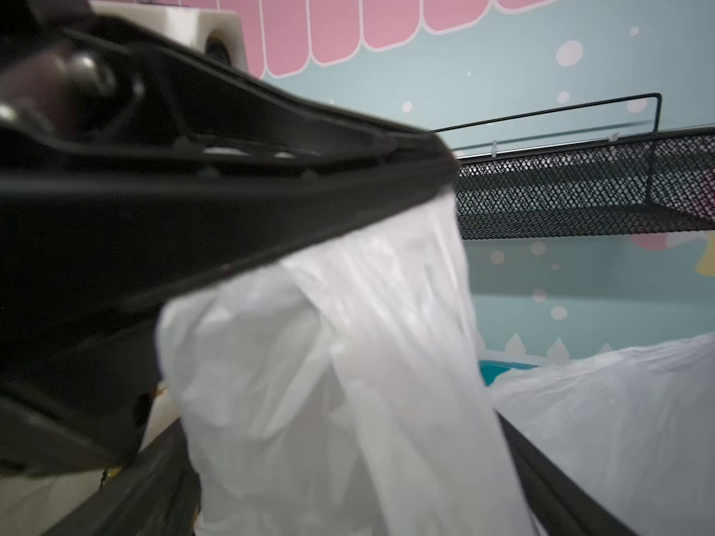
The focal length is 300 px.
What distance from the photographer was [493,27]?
0.454 m

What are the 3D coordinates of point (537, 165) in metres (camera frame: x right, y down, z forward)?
(0.252, -0.136, 0.433)

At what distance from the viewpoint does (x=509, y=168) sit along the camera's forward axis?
0.445 meters

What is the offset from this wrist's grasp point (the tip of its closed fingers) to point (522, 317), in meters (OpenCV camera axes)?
(0.279, 0.029, 0.422)

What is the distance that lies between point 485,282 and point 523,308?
2.75 inches

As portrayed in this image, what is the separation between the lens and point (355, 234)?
0.050 meters

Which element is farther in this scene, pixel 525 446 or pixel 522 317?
pixel 522 317

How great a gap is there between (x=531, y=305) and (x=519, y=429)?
8.78 inches

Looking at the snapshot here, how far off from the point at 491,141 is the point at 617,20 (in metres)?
0.193

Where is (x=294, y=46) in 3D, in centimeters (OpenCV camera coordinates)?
(-12.5, -41.0, 57.0)

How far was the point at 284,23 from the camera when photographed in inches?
22.41

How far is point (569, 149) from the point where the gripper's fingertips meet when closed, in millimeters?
473

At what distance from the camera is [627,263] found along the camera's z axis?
0.454 meters

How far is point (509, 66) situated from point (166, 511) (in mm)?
583

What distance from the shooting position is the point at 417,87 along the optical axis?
0.507 metres

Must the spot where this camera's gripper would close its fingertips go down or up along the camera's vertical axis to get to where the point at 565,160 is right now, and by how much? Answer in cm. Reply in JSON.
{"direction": "up", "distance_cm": 18.5}

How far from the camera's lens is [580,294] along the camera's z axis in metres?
0.483

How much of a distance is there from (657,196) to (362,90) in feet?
1.472

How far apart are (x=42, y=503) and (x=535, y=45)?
2.498ft

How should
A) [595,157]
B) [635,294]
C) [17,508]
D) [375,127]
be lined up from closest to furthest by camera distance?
[375,127]
[17,508]
[595,157]
[635,294]

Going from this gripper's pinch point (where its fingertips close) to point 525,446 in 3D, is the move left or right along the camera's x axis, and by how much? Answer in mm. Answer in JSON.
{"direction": "right", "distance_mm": 47}

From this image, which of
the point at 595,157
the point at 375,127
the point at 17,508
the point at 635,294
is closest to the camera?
the point at 375,127

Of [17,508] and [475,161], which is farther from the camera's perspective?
[475,161]

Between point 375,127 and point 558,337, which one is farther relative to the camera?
point 558,337

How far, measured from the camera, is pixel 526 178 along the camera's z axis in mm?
441

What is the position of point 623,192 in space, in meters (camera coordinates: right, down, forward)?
(0.345, -0.093, 0.409)

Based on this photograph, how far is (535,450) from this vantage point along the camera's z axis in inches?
3.00
